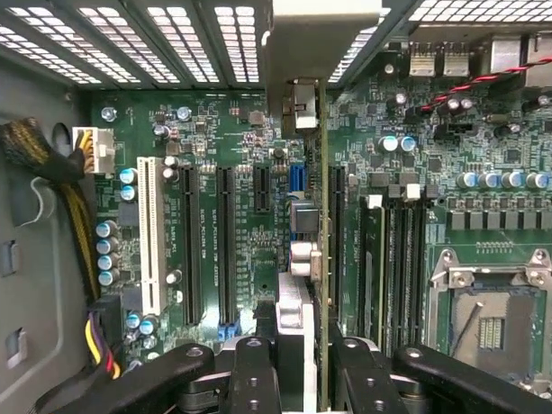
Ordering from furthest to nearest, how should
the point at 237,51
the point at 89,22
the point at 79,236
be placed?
the point at 79,236 > the point at 237,51 > the point at 89,22

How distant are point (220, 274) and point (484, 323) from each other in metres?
0.161

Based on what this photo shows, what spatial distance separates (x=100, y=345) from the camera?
16.9 cm

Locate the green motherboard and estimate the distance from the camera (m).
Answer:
(221, 150), 0.200 m

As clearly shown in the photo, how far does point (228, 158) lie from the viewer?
0.201 meters

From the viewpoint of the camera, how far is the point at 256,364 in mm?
95

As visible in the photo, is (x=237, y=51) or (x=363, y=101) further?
(x=363, y=101)

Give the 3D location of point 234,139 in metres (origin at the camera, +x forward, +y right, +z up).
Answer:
(0.200, -0.023, 0.038)

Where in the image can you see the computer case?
(166,33)

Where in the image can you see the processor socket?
(491, 321)

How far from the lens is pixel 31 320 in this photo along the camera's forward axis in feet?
0.515

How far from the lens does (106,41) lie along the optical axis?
5.02 inches

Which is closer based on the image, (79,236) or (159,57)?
(159,57)

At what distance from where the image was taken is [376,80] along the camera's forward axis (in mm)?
199

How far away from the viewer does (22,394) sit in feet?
0.494

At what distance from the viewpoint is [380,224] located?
17.4cm

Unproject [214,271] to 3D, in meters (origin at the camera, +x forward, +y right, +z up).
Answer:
(0.205, -0.035, -0.037)

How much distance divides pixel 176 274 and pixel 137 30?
0.128 metres

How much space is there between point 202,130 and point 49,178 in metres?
0.083

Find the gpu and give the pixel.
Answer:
(323,204)

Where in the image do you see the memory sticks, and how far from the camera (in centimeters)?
[373, 267], 18.7 centimeters

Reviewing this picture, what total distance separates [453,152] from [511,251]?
69mm
